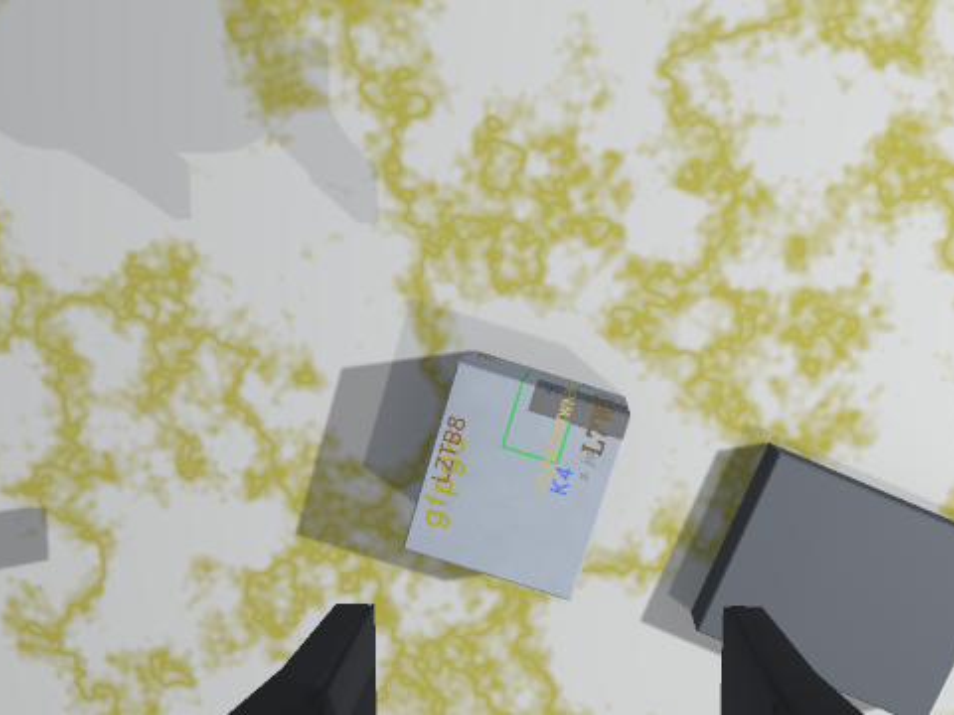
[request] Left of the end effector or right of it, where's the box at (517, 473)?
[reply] Left.
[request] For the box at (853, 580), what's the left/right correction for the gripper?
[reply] Right by 4.8 inches.
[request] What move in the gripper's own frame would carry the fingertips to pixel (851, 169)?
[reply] Right by 4.8 inches, up by 4.3 inches and forward by 8.2 inches.
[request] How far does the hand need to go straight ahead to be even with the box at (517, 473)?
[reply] 6.5 inches.
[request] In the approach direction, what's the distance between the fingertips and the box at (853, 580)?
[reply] 7.4 inches.
